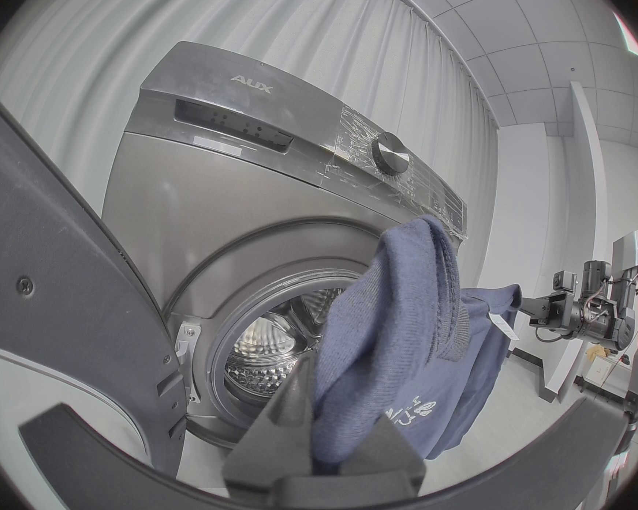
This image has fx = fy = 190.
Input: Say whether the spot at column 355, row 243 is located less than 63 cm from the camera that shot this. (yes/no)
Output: Yes
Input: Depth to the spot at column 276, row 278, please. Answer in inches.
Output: 8.5 in or so.
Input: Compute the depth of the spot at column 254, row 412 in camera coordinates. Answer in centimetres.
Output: Looks like 27.3 cm.
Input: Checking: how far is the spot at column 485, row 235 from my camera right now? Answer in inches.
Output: I'd estimate 69.9 in.
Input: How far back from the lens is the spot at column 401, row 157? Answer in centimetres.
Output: Approximately 22.8 cm.
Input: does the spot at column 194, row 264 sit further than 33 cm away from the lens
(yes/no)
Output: No
